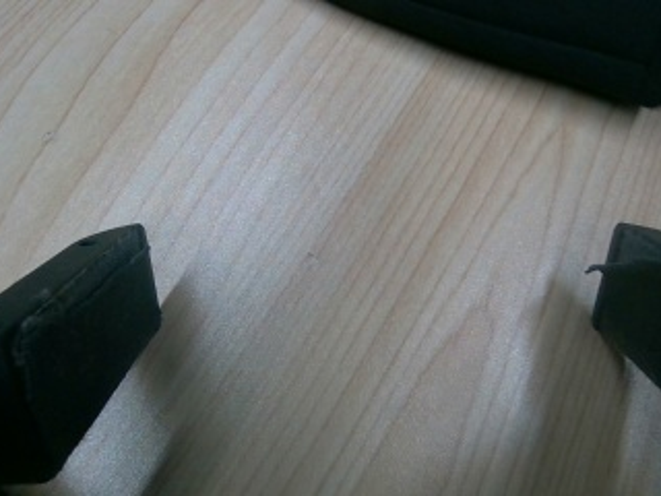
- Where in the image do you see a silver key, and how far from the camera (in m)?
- I can't see the silver key here.
